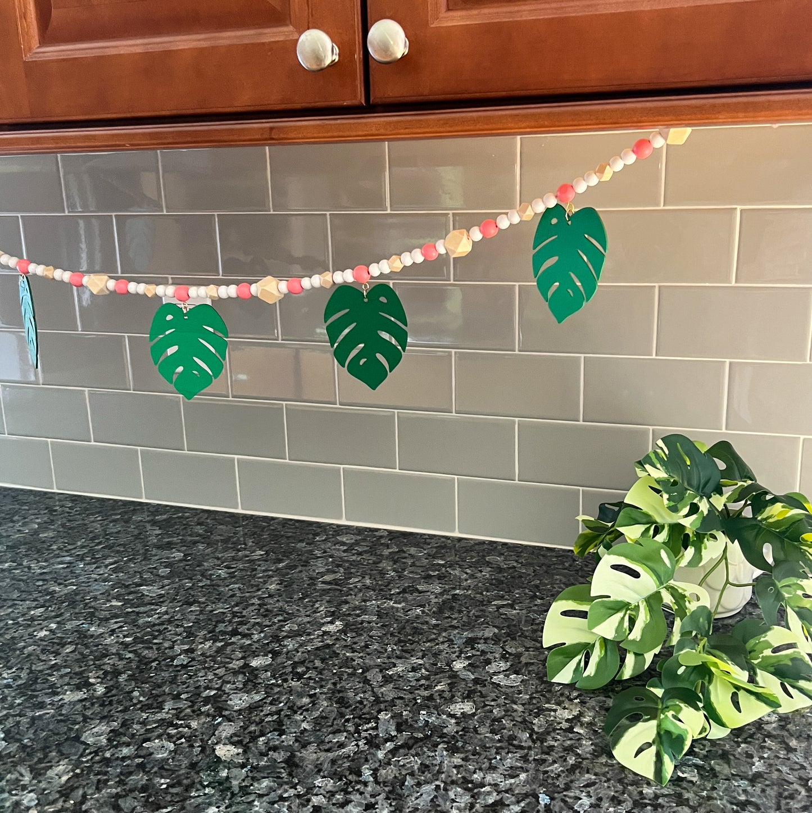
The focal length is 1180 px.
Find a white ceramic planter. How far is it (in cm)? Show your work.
Position in the image: (717, 581)
Endpoints: (675, 573), (752, 587)
Span in pixels = sqrt((752 - 675)^2 + (587 - 573)^2) = 78 px
Real span ≈ 7.7 cm
Depth = focal length * real span / span in pixels = 1180 * 7.7 / 78 = 116.5 cm
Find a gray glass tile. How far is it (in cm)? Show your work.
Position in the image: (653, 392)
Endpoints: (584, 389), (722, 395)
Span in pixels = sqrt((722 - 584)^2 + (395 - 389)^2) = 138 px
Real span ≈ 14.9 cm
Depth = focal length * real span / span in pixels = 1180 * 14.9 / 138 = 127.4 cm
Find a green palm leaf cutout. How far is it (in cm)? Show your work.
Position in the image: (568, 258)
Endpoints: (561, 322), (576, 211)
Span in pixels = sqrt((576 - 561)^2 + (322 - 211)^2) = 112 px
Real span ≈ 10.8 cm
Depth = focal length * real span / span in pixels = 1180 * 10.8 / 112 = 113.8 cm
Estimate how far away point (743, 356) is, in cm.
123.4
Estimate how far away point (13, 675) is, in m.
1.142
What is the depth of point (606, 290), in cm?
126.2
